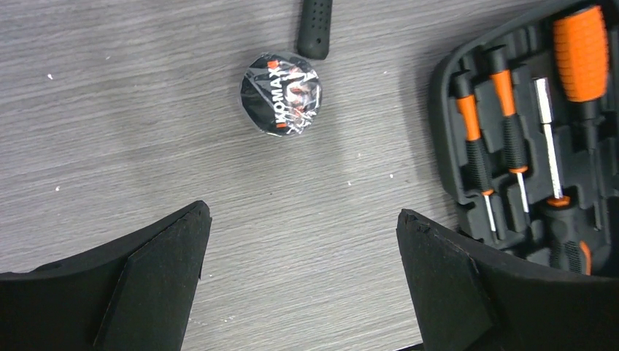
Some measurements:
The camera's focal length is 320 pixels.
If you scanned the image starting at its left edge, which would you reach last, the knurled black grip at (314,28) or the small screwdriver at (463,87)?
the small screwdriver
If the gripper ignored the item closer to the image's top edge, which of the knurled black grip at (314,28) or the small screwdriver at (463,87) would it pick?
the small screwdriver
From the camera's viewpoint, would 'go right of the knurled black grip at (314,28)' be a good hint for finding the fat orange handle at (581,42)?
yes
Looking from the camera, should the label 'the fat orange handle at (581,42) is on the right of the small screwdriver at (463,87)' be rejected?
no
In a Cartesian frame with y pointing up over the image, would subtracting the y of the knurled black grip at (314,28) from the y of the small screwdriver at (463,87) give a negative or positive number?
negative
